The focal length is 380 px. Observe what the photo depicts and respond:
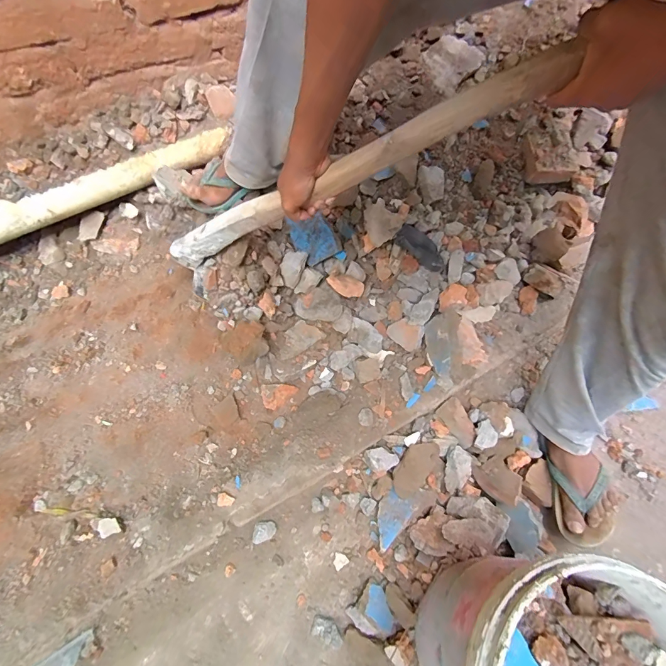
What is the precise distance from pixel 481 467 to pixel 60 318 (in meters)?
0.968

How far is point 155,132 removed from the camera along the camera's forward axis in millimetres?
785

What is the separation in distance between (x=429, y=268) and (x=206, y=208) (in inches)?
19.46

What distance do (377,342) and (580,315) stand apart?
0.364 metres

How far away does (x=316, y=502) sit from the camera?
2.541ft

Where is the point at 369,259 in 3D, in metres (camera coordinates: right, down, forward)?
(0.081, -0.164, 0.842)

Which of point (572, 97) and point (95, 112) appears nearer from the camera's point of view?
point (572, 97)

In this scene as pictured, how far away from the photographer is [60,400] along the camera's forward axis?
74.9 cm

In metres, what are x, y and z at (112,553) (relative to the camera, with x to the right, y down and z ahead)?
(-0.364, 0.363, 0.621)

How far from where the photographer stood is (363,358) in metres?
0.795

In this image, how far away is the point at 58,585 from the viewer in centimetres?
59.6

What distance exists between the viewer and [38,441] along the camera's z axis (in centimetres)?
71.4

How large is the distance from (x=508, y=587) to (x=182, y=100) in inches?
39.18

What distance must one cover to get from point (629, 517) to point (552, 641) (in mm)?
466

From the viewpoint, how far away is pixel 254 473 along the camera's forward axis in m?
0.700

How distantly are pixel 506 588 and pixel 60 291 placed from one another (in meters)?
0.997

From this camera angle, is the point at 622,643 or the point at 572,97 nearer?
the point at 572,97

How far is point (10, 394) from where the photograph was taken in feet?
2.424

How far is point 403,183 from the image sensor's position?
80.8 cm

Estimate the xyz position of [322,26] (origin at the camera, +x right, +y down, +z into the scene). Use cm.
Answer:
(-1.0, -29.0, 35.7)

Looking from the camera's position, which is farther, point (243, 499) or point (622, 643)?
point (243, 499)

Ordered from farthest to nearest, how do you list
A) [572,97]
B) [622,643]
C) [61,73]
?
[61,73] > [622,643] > [572,97]

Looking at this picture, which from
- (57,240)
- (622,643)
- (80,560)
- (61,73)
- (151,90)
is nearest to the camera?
(622,643)
